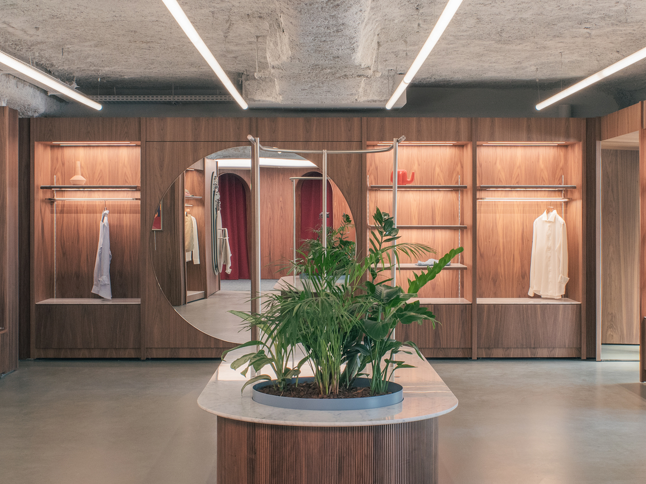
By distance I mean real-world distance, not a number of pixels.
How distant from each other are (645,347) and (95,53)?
19.5 feet

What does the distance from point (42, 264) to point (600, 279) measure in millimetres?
6203

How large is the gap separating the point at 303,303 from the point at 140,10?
10.5 feet

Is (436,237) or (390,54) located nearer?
(390,54)

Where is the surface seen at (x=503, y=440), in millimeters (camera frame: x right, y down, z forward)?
(1219, 1341, 4851)

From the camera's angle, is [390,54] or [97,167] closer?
[390,54]

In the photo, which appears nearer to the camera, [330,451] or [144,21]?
[330,451]

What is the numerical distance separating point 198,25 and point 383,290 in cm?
327

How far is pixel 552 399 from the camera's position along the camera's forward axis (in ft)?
19.7

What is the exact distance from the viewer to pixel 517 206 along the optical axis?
8515 mm

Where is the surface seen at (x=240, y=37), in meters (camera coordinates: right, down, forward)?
(-0.74, -1.82, 6.31)

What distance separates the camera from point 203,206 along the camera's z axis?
815cm

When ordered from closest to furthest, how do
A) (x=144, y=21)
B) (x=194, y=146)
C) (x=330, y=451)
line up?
1. (x=330, y=451)
2. (x=144, y=21)
3. (x=194, y=146)

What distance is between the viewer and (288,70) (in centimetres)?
573

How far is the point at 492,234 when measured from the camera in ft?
28.0

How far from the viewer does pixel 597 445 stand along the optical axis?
15.6 ft

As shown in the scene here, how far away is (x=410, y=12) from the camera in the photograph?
18.3 feet

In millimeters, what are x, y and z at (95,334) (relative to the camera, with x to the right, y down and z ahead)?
(-2494, 1014, 7806)

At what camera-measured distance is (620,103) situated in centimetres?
882

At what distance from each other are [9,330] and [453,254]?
16.3 ft

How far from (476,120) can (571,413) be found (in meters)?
3.50

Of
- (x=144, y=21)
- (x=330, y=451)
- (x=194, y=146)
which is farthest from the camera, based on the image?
(x=194, y=146)

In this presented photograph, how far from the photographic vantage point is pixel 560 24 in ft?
19.7
